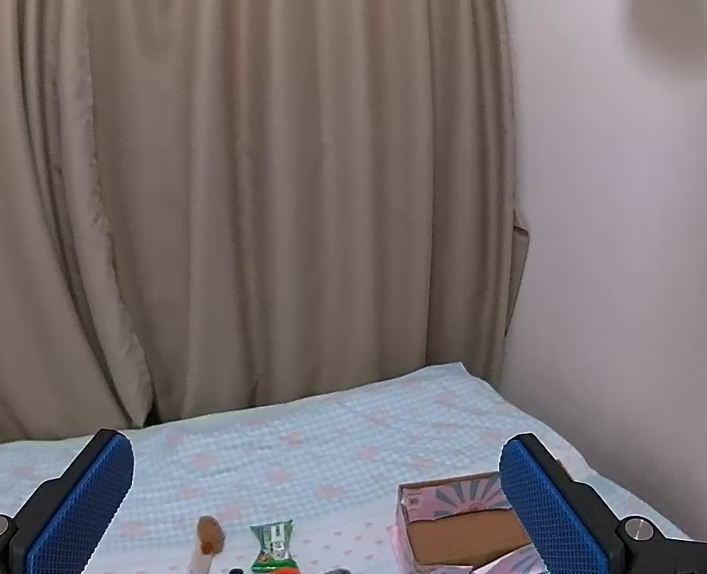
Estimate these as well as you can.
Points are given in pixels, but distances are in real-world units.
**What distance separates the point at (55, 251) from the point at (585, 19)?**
They're about 132 cm apart.

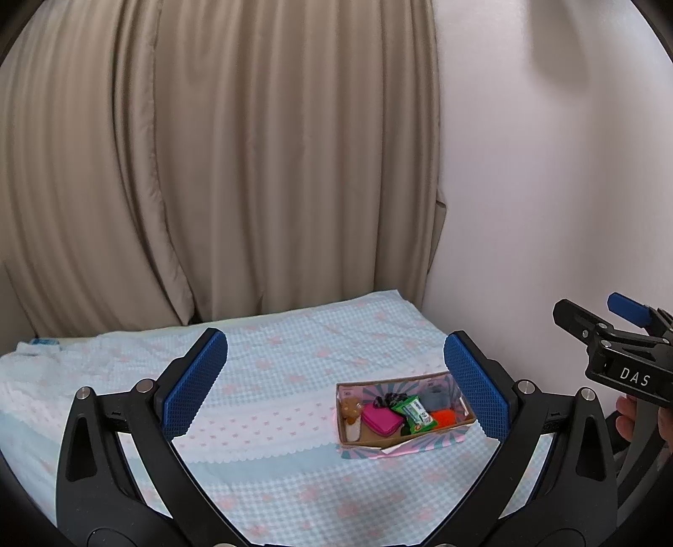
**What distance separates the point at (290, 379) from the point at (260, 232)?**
They're about 52 cm apart.

